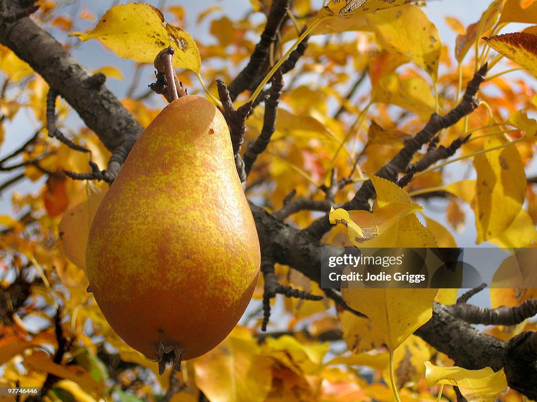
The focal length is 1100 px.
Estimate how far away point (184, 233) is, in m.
0.382
